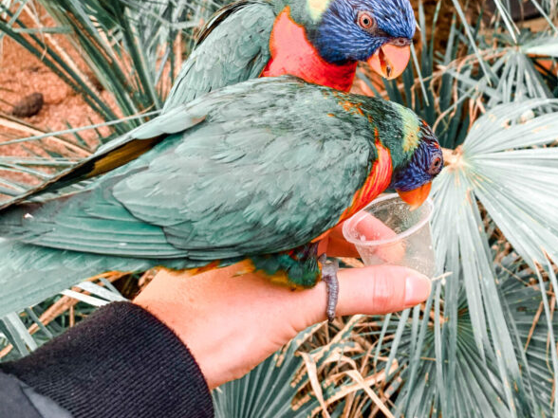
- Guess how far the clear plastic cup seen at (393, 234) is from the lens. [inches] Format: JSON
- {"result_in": 21.6}
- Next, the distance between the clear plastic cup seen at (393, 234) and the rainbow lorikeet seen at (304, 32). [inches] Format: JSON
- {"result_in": 4.6}
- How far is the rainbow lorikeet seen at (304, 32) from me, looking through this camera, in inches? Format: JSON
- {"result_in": 22.2}
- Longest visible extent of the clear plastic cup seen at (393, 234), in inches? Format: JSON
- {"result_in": 1.8}
